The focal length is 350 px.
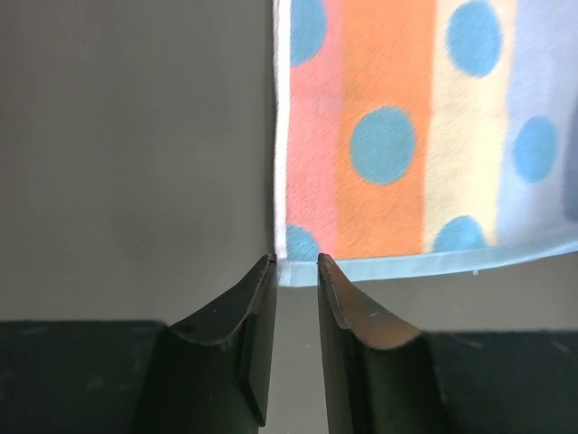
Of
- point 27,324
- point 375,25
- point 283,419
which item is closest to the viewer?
point 27,324

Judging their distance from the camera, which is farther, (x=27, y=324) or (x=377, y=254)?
(x=377, y=254)

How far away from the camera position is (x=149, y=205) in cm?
18.6

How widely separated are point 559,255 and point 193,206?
28.7 cm

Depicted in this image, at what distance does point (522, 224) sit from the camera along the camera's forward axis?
0.859 feet

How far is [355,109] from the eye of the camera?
0.208 meters

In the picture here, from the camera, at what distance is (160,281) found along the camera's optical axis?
0.194m

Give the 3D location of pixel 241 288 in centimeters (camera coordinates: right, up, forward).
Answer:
(-1.5, -2.1, 10.3)

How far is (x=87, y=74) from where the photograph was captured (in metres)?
0.170

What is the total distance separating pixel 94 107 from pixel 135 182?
0.041 metres

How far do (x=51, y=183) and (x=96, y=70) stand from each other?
0.059 metres

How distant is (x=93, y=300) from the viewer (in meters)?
0.185

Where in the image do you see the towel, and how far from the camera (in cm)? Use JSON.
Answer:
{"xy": [388, 136], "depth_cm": 21.7}

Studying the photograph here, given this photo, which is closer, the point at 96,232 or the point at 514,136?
the point at 96,232

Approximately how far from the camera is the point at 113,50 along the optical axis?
0.171 meters

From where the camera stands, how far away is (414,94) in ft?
0.713

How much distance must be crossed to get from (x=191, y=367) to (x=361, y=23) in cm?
21.4

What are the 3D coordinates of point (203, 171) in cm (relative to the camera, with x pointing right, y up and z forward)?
(-4.9, 2.5, 19.2)
